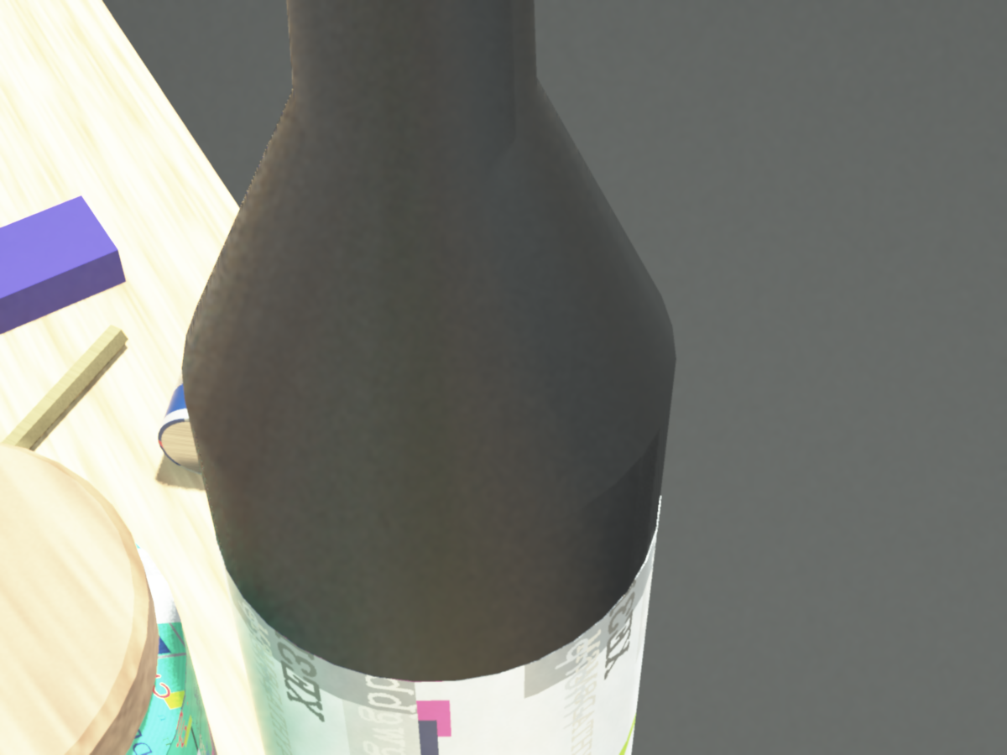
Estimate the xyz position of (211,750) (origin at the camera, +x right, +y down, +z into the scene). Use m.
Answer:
(-0.054, 0.069, 0.316)

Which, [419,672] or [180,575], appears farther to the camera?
[180,575]

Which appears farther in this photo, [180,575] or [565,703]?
[180,575]

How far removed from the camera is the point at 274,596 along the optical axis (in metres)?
0.26

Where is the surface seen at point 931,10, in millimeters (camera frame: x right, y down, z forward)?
(397, -340, 1581)

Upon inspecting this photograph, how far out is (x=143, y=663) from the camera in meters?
0.27

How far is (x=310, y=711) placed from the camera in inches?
11.25

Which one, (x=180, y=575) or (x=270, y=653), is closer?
(x=270, y=653)

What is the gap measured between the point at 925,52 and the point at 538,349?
54.92 inches

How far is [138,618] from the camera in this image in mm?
274

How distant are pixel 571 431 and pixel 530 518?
0.044ft

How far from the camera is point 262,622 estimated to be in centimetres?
27.5

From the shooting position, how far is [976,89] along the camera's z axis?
1.51m

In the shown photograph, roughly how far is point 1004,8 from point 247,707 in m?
1.33

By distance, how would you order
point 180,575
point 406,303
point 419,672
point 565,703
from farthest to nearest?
point 180,575 > point 565,703 > point 419,672 > point 406,303

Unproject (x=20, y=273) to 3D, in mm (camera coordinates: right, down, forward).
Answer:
(-145, -31, 511)

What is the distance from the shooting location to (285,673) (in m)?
0.28

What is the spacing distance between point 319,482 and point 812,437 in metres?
1.05

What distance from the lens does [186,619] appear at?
449 millimetres

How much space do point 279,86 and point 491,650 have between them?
4.270ft

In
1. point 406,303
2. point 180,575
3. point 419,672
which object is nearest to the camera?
point 406,303

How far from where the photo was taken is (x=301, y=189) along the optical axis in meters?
0.22

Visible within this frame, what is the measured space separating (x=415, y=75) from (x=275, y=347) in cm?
4.8
